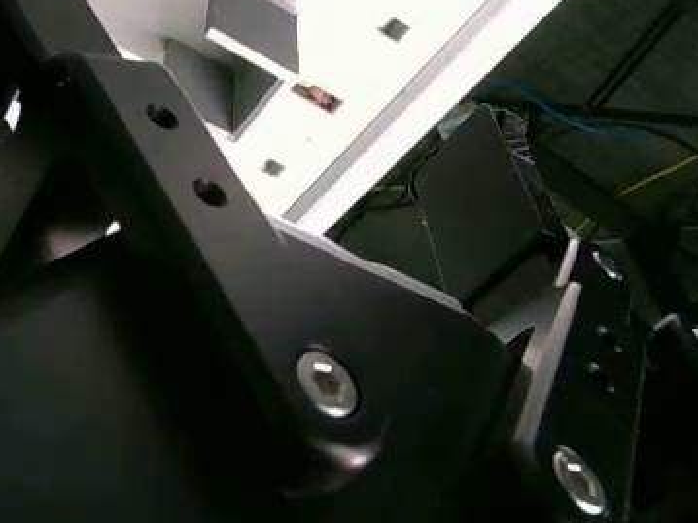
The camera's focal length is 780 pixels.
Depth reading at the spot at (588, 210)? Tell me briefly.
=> Roughly 149.4 centimeters from the viewpoint.
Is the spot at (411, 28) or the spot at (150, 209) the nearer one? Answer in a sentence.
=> The spot at (150, 209) is in front.
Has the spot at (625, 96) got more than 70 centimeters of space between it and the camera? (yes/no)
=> yes
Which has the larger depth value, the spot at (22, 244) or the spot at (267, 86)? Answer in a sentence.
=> That's the spot at (267, 86).
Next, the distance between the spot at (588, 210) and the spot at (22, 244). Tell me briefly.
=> ~148.0 centimeters
